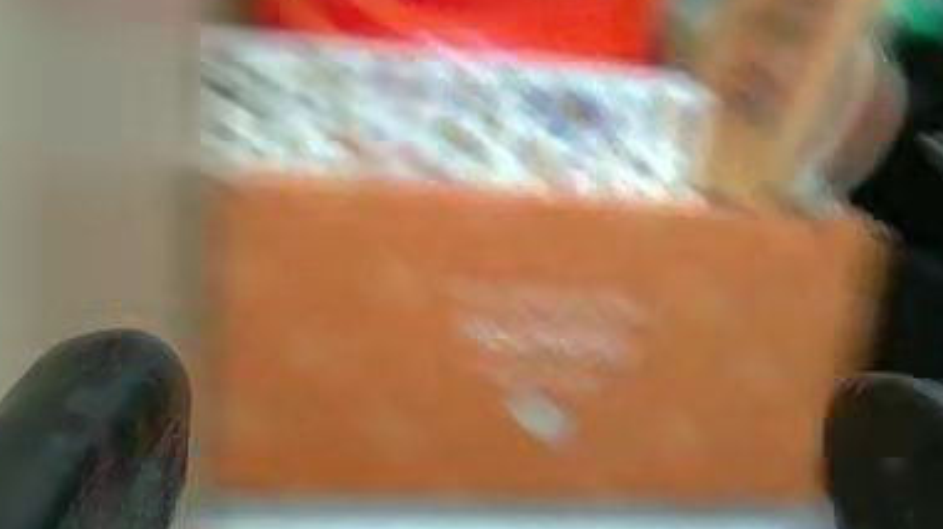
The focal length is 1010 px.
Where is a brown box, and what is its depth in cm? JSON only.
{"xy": [424, 339], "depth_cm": 42.1}
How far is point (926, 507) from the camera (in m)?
0.083
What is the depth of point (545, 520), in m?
0.456
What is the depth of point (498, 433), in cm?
43.8
